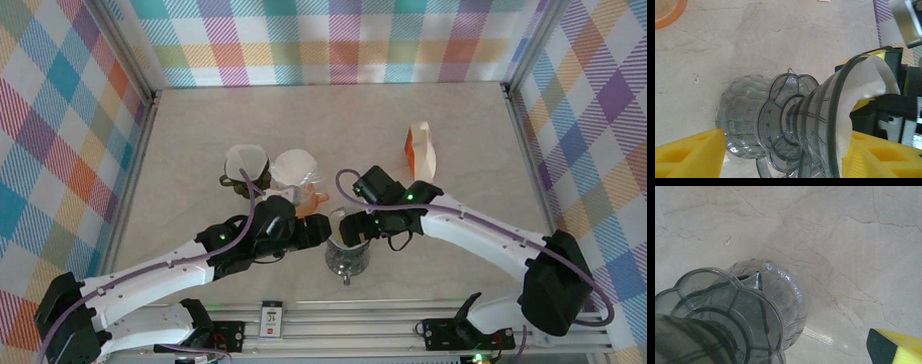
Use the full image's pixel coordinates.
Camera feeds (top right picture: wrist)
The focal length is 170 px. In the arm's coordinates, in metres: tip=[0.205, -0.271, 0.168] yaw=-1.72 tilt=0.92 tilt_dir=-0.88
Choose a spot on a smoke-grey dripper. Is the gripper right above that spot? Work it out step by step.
Smoke-grey dripper: pixel (814, 129)
Going straight down, the gripper lands at: (695, 120)
Error right in the picture ≈ 0.024 m
Error up in the picture ≈ 0.004 m
Picture right, in the arm's axes = (cos(yaw), sin(yaw)) = (cos(-1.72), sin(-1.72)) = (-0.149, -0.989)
Picture up, in the arm's axes = (-sin(yaw), cos(yaw)) = (0.989, -0.149)
Move = error right * picture right + error up * picture up = 0.024 * (-0.149, -0.989) + 0.004 * (0.989, -0.149) = (0.000, -0.024) m
Target = tip + move = (0.205, -0.271) + (0.000, -0.024) = (0.205, -0.295) m
Length of the move = sqrt(0.000^2 + (-0.024)^2) = 0.024 m
Lined up (within 0.02 m)? 0.024 >= 0.02, so no
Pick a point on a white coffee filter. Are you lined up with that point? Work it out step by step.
White coffee filter: pixel (864, 90)
Going straight down, the gripper lands at: (695, 120)
Error right in the picture ≈ 0.042 m
Error up in the picture ≈ 0.025 m
Picture right, in the arm's axes = (cos(yaw), sin(yaw)) = (cos(-1.72), sin(-1.72)) = (-0.149, -0.989)
Picture up, in the arm's axes = (-sin(yaw), cos(yaw)) = (0.989, -0.149)
Move = error right * picture right + error up * picture up = 0.042 * (-0.149, -0.989) + 0.025 * (0.989, -0.149) = (0.018, -0.045) m
Target = tip + move = (0.205, -0.271) + (0.018, -0.045) = (0.223, -0.316) m
Length of the move = sqrt(0.018^2 + (-0.045)^2) = 0.048 m
Lined up (within 0.02 m)? 0.048 >= 0.02, so no
